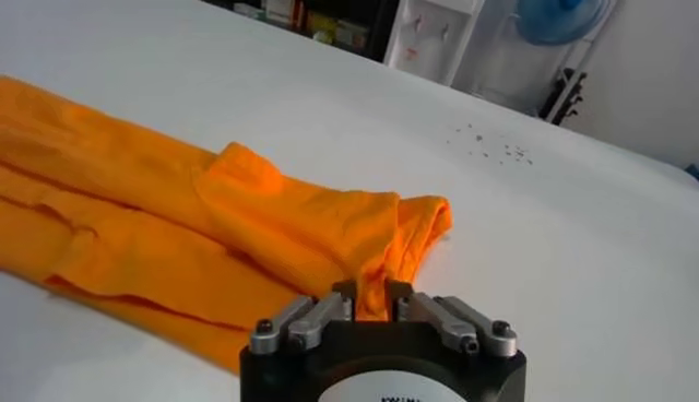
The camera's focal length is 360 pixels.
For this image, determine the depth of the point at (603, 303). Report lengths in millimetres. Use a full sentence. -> The distance between the lens and the point at (603, 303) is 296 millimeters.
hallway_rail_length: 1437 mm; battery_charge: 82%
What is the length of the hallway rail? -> 1437 mm
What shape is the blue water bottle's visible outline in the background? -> It looks rounded.
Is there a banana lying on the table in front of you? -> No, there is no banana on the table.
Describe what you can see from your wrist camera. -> An orange piece of cloth lies folded on a white table, with one end at the tips of your gripper. Some small dark marks are on the table further back. Beyond the table edge there are dark shelves with items on them and a white water dispenser with a blue bottle.
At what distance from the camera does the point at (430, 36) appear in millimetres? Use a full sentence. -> Seen from the camera, the point at (430, 36) lies at a depth of 1397 millimeters.
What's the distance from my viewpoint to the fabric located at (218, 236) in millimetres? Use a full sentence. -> By my estimate, the fabric located at (218, 236) is 252 millimeters from the camera.
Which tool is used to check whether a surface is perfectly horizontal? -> A spirit level
